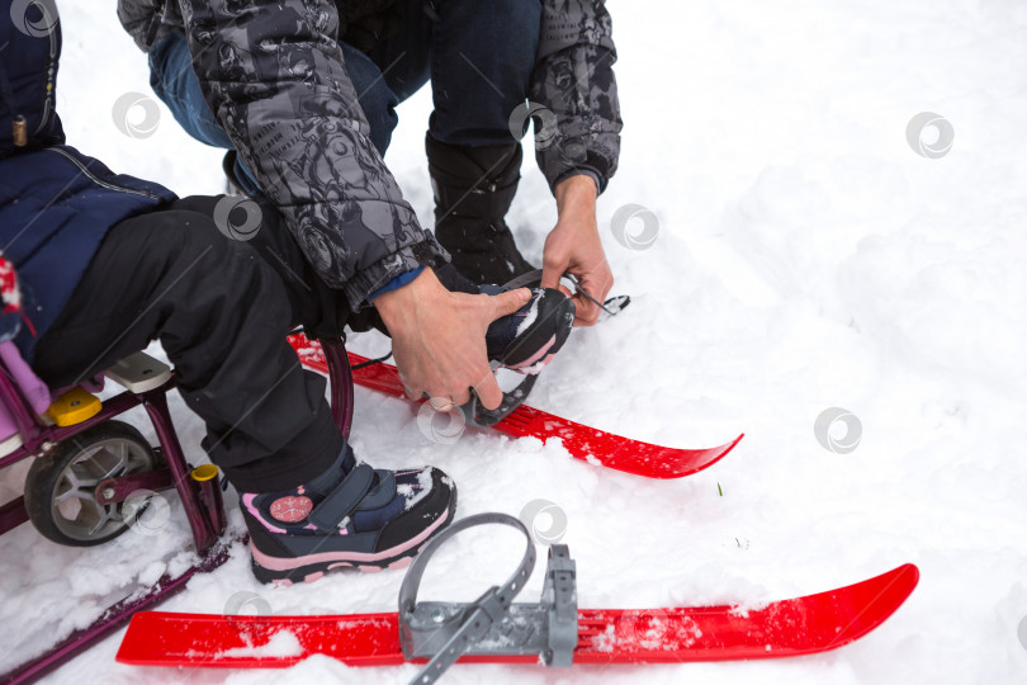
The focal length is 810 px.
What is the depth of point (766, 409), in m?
0.865
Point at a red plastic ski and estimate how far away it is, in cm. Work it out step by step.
Position in the image: (594, 634)
Endpoints: (118, 653), (910, 590)
Apparent size = √((910 − 118)² + (653 − 590)²) = 795 px
Real size ≈ 62.1 cm
Depth = focal length × real size / apparent size = 810 × 62.1 / 795 = 63.3 cm
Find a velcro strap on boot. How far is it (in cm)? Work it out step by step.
Position in the image: (342, 499)
Endpoints: (317, 528), (370, 467)
Apparent size = √((370 − 317)² + (528 − 467)²) = 81 px
Real size ≈ 6.9 cm
Depth = focal length × real size / apparent size = 810 × 6.9 / 81 = 69.0 cm
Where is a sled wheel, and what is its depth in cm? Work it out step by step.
Position in the image: (79, 483)
Endpoints: (42, 534), (133, 428)
Apparent size = √((133 − 42)² + (534 − 428)²) = 140 px
Real size ≈ 12.2 cm
Depth = focal length × real size / apparent size = 810 × 12.2 / 140 = 70.6 cm
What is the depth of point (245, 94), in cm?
61.2
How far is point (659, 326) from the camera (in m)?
0.979
